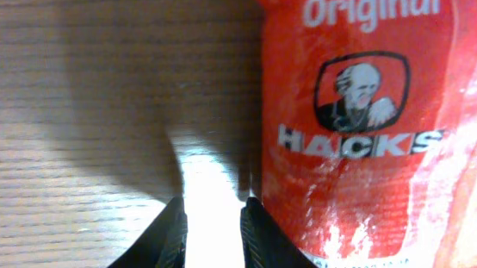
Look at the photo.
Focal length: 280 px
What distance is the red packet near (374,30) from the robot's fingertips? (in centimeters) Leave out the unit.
7.3

